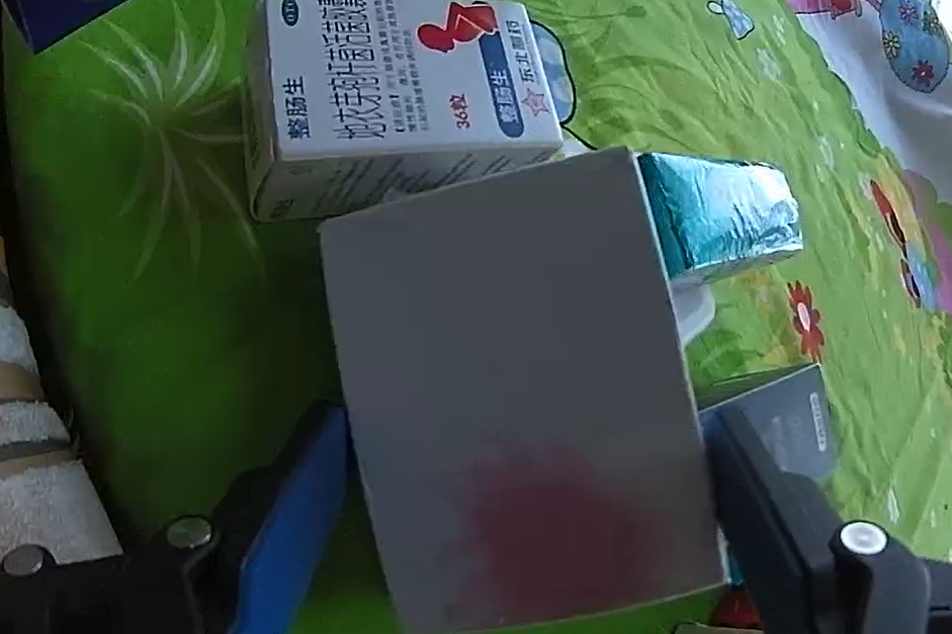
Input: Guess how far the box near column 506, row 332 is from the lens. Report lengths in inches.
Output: 4.4 inches
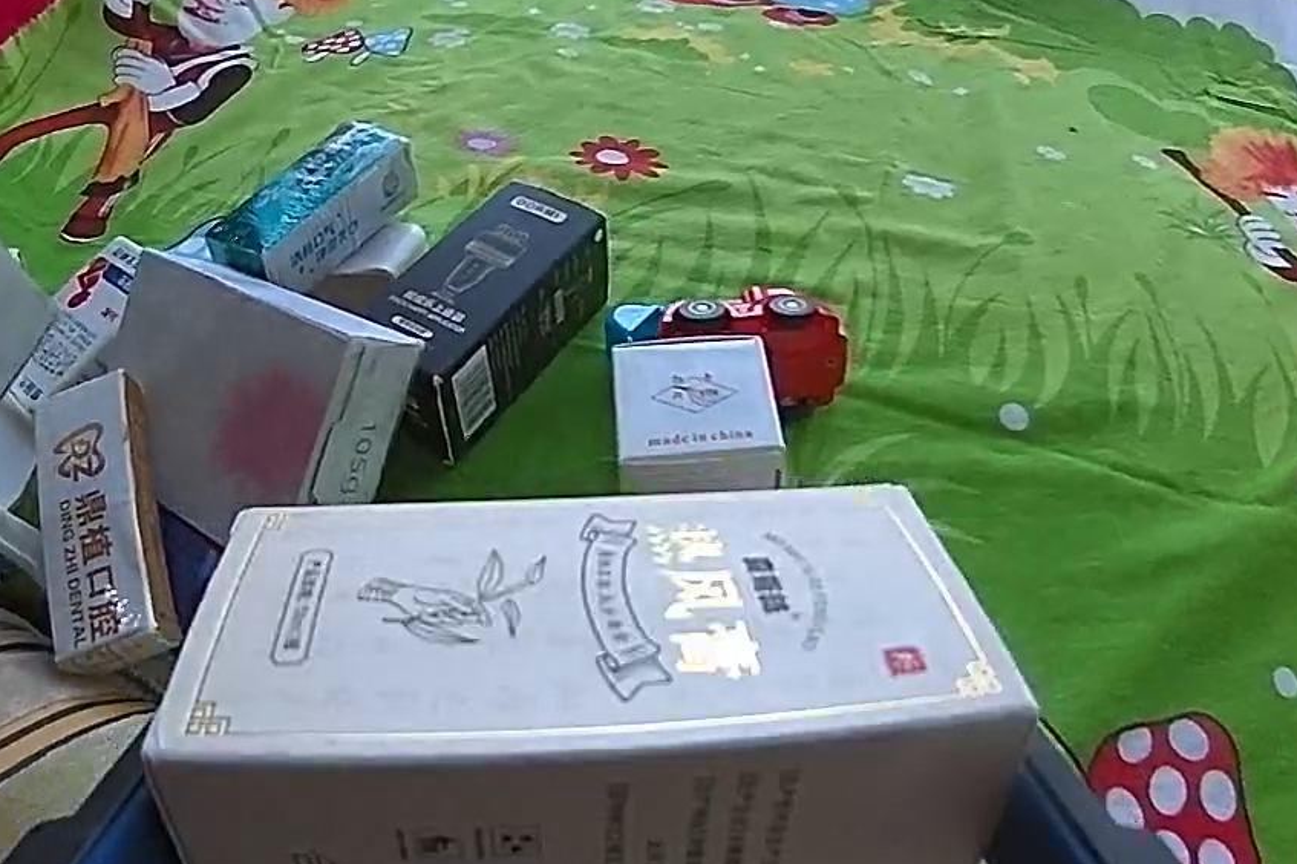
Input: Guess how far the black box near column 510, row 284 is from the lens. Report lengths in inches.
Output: 10.6 inches
